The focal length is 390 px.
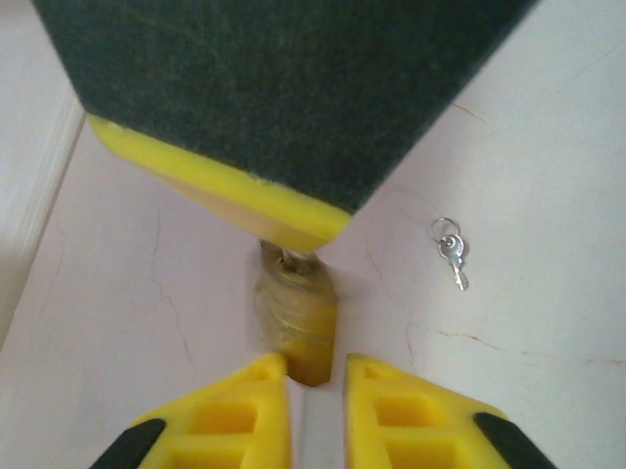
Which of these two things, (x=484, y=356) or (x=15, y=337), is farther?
(x=15, y=337)

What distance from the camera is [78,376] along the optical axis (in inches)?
14.35

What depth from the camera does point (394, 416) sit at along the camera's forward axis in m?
0.072

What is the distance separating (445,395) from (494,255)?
148 mm

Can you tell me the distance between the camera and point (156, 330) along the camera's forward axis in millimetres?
323

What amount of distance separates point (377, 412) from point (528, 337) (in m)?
0.148

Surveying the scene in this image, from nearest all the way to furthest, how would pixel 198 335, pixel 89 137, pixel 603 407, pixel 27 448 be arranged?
pixel 603 407 → pixel 198 335 → pixel 27 448 → pixel 89 137

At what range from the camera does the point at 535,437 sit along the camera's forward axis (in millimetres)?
172

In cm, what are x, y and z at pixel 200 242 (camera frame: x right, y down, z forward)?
(-9.5, 0.7, 32.2)

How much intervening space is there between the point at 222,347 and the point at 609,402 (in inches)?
8.91

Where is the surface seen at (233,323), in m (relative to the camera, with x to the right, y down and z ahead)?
(-0.059, 0.066, 0.281)

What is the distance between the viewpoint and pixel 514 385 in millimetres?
181

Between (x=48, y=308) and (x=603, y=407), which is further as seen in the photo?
(x=48, y=308)

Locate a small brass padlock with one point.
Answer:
(295, 317)

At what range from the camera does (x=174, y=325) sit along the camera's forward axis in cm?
31.3

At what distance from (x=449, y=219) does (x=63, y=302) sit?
1.337 feet

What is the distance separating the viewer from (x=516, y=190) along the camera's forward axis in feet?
0.663

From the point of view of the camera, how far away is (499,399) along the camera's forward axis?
7.20 inches
